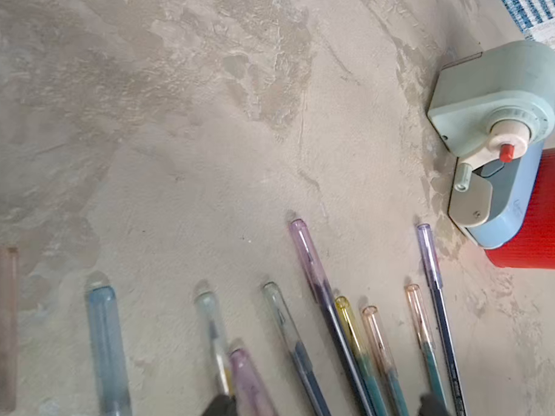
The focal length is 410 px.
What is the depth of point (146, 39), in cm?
17.1
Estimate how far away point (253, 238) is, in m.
0.197
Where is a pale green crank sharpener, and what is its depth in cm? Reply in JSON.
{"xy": [497, 91], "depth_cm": 28.7}
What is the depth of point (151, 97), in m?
0.170
